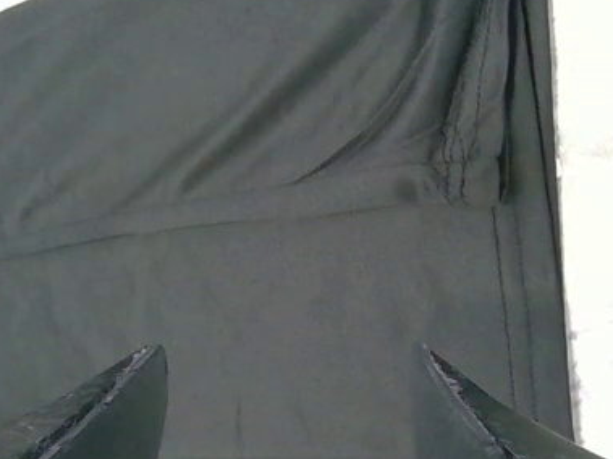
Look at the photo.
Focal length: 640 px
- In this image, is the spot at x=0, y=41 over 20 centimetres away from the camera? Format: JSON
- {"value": true}
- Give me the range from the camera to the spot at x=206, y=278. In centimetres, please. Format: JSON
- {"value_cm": 27.8}
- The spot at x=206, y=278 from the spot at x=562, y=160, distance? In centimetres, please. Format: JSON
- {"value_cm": 15.1}
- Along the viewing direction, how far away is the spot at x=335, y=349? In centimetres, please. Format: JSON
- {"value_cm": 25.2}
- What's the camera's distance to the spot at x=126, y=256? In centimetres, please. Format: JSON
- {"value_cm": 29.8}
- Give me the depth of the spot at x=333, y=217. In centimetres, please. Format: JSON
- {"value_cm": 24.8}
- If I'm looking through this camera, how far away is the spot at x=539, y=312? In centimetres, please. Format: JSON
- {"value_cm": 21.5}
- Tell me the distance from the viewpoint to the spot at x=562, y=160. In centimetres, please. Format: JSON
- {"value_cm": 20.9}
